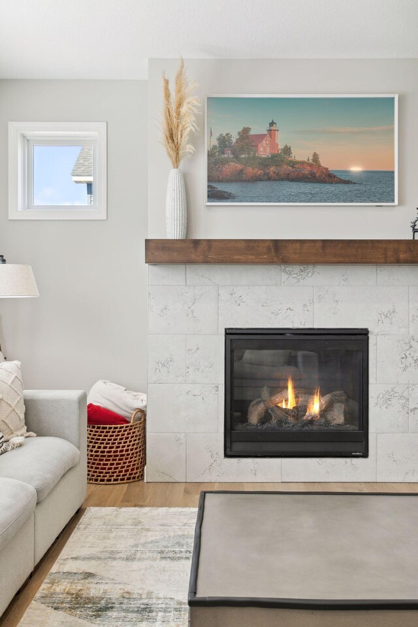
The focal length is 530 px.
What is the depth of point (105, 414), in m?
3.420
